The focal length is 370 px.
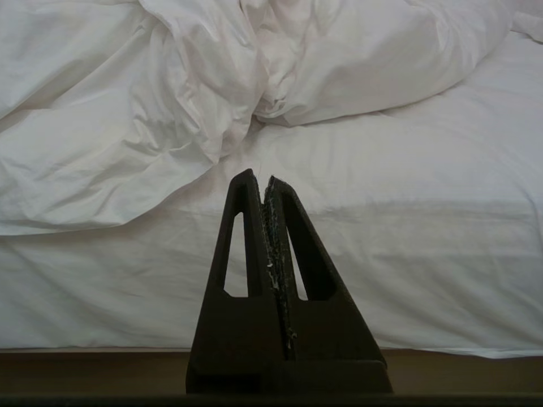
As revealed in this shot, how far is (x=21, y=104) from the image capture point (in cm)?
36.2

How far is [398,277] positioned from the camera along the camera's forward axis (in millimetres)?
421

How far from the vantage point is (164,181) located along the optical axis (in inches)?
13.88

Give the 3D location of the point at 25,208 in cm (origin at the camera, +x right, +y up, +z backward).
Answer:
(-24.2, -0.5, -33.7)

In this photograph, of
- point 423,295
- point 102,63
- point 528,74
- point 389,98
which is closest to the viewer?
point 102,63

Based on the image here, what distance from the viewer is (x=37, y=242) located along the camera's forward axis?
377 mm

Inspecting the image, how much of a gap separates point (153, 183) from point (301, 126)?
0.20 meters

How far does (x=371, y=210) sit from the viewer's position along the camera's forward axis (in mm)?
391

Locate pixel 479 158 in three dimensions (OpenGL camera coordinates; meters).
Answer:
(0.232, 0.050, -0.433)

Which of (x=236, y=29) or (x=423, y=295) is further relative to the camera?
(x=423, y=295)

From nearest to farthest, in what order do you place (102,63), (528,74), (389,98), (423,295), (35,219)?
(35,219), (102,63), (423,295), (389,98), (528,74)

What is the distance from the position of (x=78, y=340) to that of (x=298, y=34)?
46.8 cm

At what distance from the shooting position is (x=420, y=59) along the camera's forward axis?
470mm

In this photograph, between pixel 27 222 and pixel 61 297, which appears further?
pixel 61 297

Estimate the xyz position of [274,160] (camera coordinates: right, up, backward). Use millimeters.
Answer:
(2, 47, -411)

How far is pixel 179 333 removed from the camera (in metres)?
0.45

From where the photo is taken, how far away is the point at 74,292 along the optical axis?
40.7cm

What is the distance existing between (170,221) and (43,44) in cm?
22.9

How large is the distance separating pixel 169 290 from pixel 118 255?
0.238 feet

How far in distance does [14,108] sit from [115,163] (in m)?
0.12

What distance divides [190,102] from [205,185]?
9.3cm

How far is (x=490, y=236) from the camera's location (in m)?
0.41

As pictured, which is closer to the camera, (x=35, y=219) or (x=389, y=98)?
(x=35, y=219)
